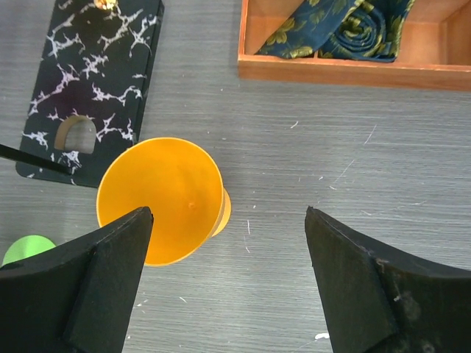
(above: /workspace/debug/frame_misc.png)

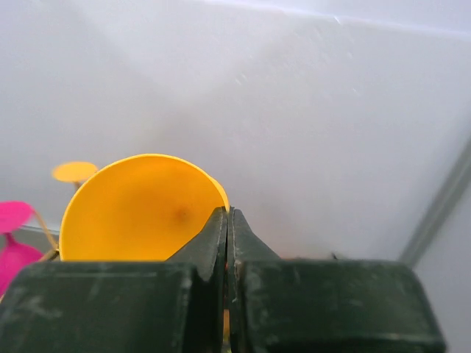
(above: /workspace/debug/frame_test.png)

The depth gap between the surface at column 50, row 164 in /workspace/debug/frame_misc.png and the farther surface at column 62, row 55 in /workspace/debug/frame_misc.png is 5.7 cm.
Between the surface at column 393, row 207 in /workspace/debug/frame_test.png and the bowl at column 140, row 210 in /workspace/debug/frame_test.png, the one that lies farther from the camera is the surface at column 393, row 207 in /workspace/debug/frame_test.png.
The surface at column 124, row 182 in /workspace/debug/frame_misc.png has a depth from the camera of 20.5 cm.
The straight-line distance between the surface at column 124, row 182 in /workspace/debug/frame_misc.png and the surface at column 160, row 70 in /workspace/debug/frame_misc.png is 22.3 cm.
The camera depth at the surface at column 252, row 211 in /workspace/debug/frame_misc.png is 34.5 cm.
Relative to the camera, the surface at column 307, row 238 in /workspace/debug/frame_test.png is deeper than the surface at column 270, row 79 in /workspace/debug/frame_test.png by 17.4 cm.
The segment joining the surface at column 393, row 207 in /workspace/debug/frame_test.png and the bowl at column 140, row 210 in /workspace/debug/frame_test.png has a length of 61.6 cm.
